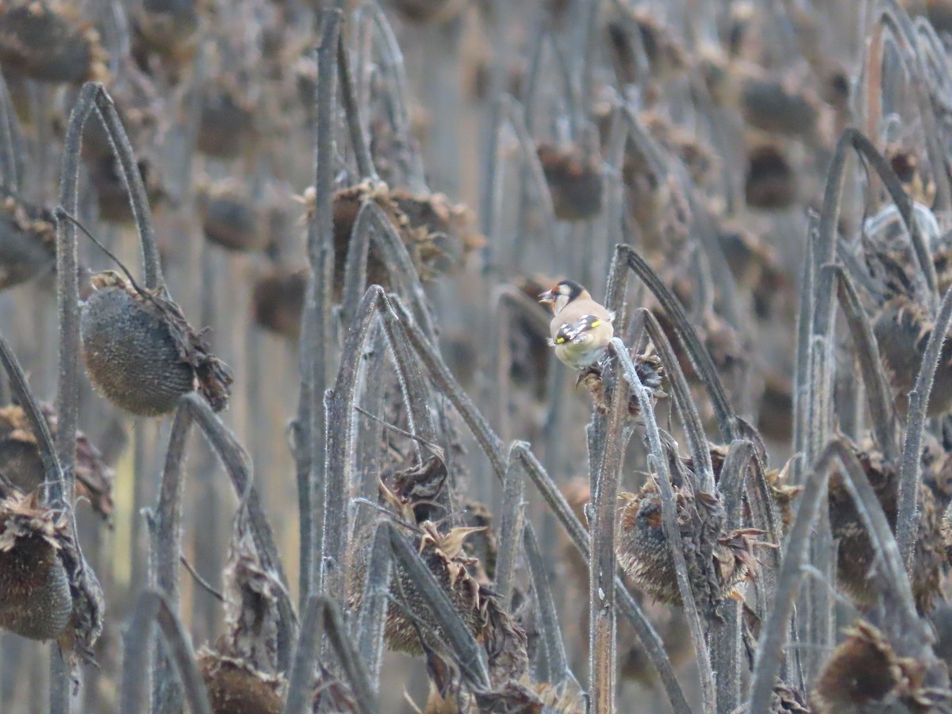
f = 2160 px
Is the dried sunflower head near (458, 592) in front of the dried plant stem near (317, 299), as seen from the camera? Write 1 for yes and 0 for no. 1
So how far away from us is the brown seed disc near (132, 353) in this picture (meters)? Roughly 2.300 meters.
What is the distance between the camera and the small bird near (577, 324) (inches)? Roughly 81.5 inches.
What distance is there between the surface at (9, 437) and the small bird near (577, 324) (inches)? Roughly 29.3 inches.
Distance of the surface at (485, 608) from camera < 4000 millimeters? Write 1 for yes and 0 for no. 1
